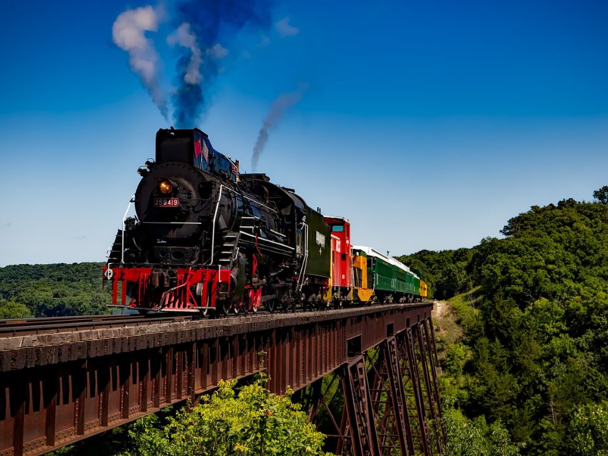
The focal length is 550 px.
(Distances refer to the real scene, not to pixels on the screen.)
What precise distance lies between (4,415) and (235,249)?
7.35m

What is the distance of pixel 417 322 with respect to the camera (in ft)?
114

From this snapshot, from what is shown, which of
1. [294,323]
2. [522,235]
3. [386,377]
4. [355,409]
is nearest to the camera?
[294,323]

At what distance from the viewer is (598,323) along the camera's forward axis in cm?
4769

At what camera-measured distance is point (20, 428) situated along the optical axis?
17.0 ft

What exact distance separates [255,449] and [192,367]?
1533 millimetres

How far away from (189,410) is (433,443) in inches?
1107

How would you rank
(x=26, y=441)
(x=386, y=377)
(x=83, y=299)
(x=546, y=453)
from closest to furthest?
(x=26, y=441), (x=386, y=377), (x=546, y=453), (x=83, y=299)

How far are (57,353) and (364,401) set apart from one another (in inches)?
539

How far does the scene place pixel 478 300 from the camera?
216 ft

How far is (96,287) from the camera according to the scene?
73.0m

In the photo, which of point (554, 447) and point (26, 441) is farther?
point (554, 447)

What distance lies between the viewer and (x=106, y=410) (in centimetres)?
632

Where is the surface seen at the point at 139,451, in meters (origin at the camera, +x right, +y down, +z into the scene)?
(-5.45, 7.45, 18.64)

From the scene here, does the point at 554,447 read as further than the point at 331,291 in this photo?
Yes

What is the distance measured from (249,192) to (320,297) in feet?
20.7

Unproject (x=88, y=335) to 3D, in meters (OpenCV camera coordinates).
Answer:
(-2.35, 1.18, 6.17)

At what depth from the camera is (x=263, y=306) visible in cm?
1700

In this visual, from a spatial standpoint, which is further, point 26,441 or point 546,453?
point 546,453

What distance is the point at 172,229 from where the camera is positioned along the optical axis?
1313 cm

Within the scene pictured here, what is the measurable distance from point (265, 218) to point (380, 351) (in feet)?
42.5

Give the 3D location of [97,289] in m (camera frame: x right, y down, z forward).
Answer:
(-25.72, 7.74, 70.47)

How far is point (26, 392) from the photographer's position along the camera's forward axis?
5284 millimetres
